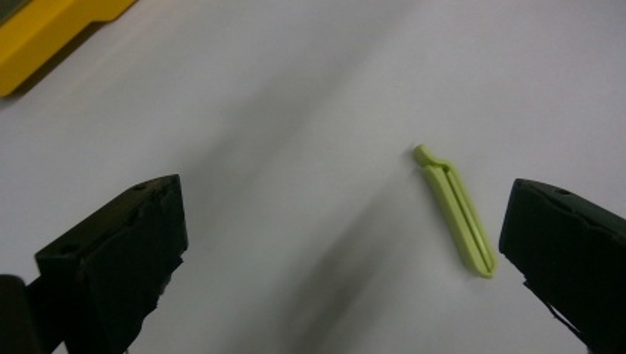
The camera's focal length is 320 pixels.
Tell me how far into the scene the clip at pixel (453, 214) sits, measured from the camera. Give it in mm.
144 mm

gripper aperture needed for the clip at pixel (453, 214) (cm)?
1.4 cm

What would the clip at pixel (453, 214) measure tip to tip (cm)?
6.1 cm

